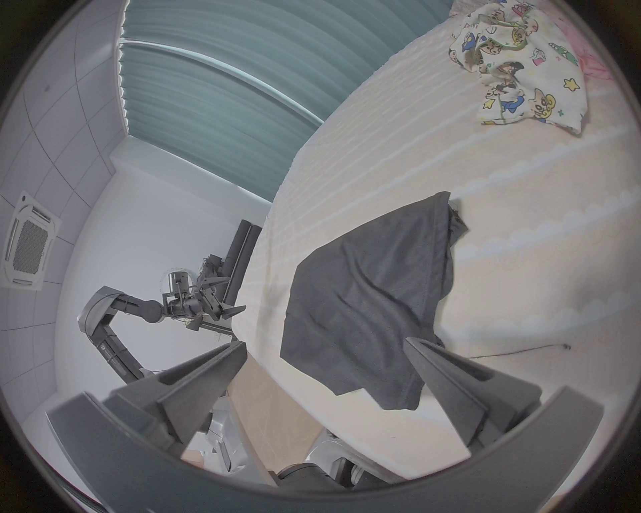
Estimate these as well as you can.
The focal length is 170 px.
Operator: Looking from the camera, how much further away is point (182, 223) than point (226, 126) (m)? Digits only.
Robot: 0.53
Operator: What's the as-the-crow-flies distance from point (227, 183) to point (327, 129) (m)? Digits only.
Robot: 2.01
Operator: please estimate depth for point (321, 131)
(Unit: m) Digits only.
Robot: 0.98
Operator: Let me know the depth of point (327, 129). (Unit: m) Digits only.
Robot: 0.88
